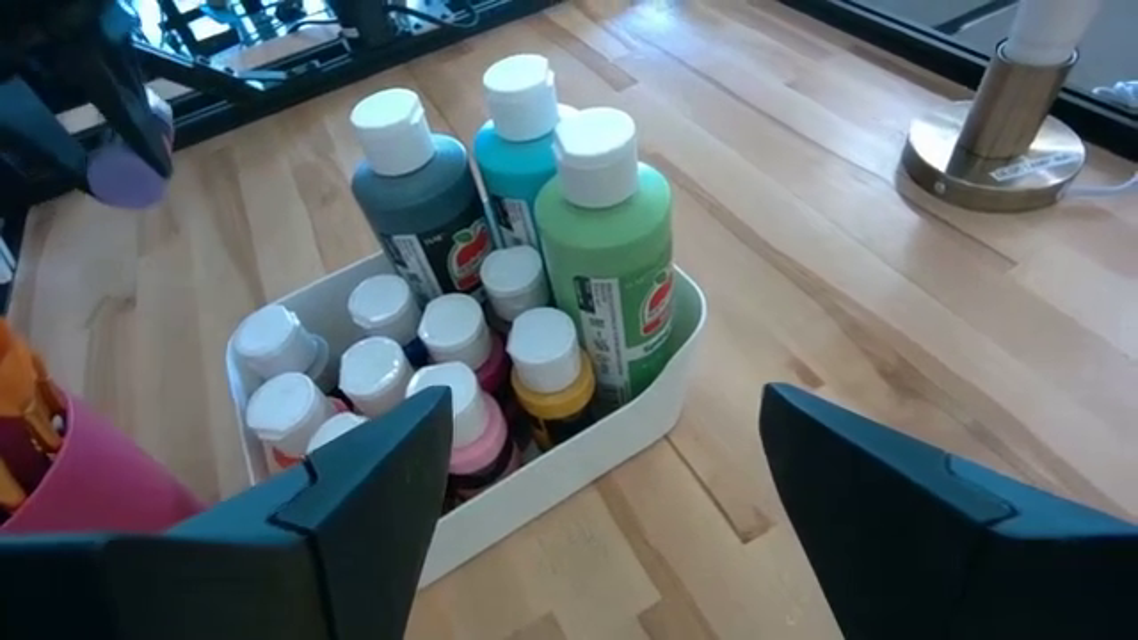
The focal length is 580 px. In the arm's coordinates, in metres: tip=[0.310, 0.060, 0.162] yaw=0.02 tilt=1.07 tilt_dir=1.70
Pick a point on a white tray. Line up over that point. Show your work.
White tray: at (546, 480)
Spot straight below the gripper: (678, 625)
Gap right in the picture ≈ -0.049 m
Gap up in the picture ≈ 0.053 m
Picture right, in the arm's axes = (cos(yaw), sin(yaw)) = (cos(0.02), sin(0.02)) = (1.000, 0.020)
Picture up, in the arm's axes = (-sin(yaw), cos(yaw)) = (-0.020, 1.000)
Move = gap right · picture right + gap up · picture up = -0.049 · (1.000, 0.020) + 0.053 · (-0.020, 1.000) = (-0.050, 0.052) m
Goal = tip + move = (0.310, 0.060) + (-0.050, 0.052) = (0.260, 0.112) m
Distance to move = √((-0.050)² + 0.052²) = 0.072 m
Lined up to begin with (within 0.02 m)? 0.072 ≥ 0.02, so no
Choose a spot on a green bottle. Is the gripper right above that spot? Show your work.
Green bottle: at (601, 207)
Spot straight below the gripper: (678, 625)
Gap right in the picture ≈ -0.005 m
Gap up in the picture ≈ 0.098 m
Picture right, in the arm's axes = (cos(yaw), sin(yaw)) = (cos(0.02), sin(0.02)) = (1.000, 0.020)
Picture up, in the arm's axes = (-sin(yaw), cos(yaw)) = (-0.020, 1.000)
Move = gap right · picture right + gap up · picture up = -0.005 · (1.000, 0.020) + 0.098 · (-0.020, 1.000) = (-0.007, 0.098) m
Goal = tip + move = (0.310, 0.060) + (-0.007, 0.098) = (0.303, 0.158) m
Distance to move = √((-0.007)² + 0.098²) = 0.098 m
Lined up (within 0.02 m)? 0.098 ≥ 0.02, so no
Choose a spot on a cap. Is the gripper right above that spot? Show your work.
Cap: at (388, 116)
Spot straight below the gripper: (678, 625)
Gap right in the picture ≈ -0.079 m
Gap up in the picture ≈ 0.139 m
Picture right, in the arm's axes = (cos(yaw), sin(yaw)) = (cos(0.02), sin(0.02)) = (1.000, 0.020)
Picture up, in the arm's axes = (-sin(yaw), cos(yaw)) = (-0.020, 1.000)
Move = gap right · picture right + gap up · picture up = -0.079 · (1.000, 0.020) + 0.139 · (-0.020, 1.000) = (-0.082, 0.137) m
Goal = tip + move = (0.310, 0.060) + (-0.082, 0.137) = (0.228, 0.197) m
Distance to move = √((-0.082)² + 0.137²) = 0.160 m
Lined up (within 0.02 m)? 0.160 ≥ 0.02, so no
